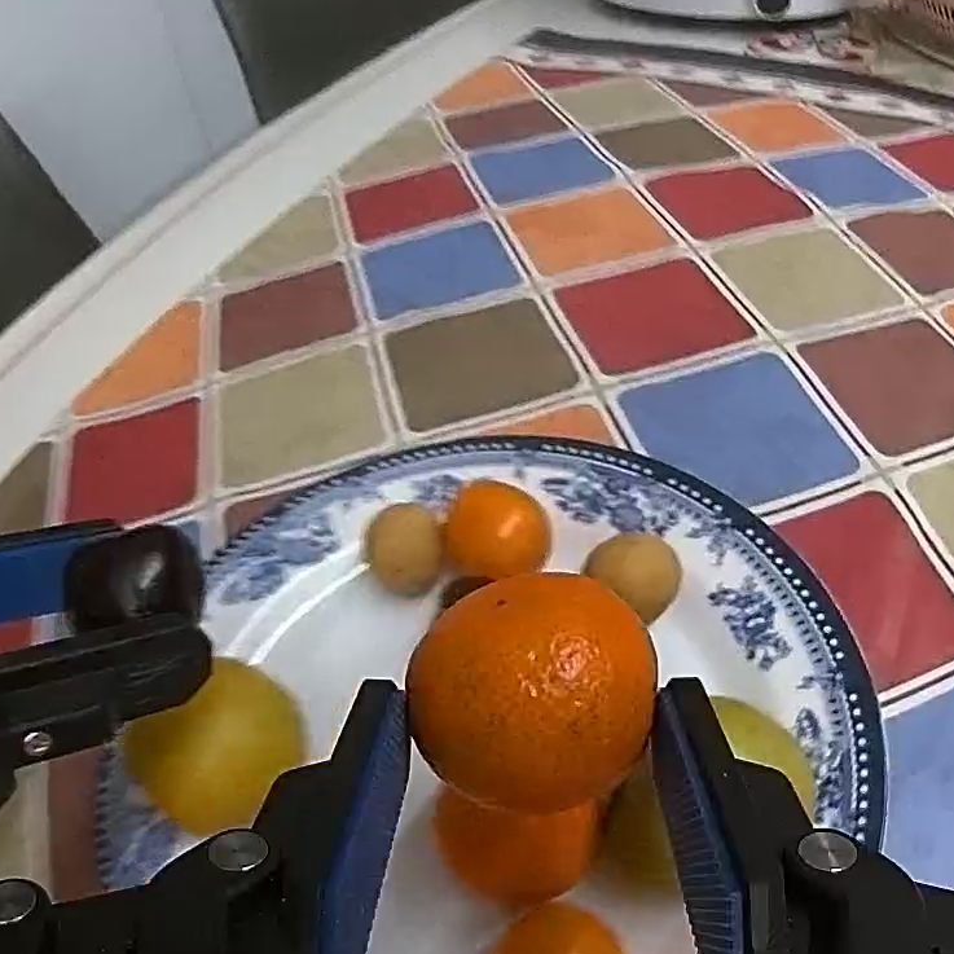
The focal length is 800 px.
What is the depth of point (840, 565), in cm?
23.8
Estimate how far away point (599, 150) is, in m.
0.436
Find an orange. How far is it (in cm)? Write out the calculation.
Position in the image: (528, 684)
Edges: (407, 693), (654, 693)
Apparent size = 654 - 407 = 247 px
Real size ≈ 3.7 cm
Distance = focal length * real size / apparent size = 800 * 3.7 / 247 = 12.0 cm
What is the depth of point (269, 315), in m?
0.365
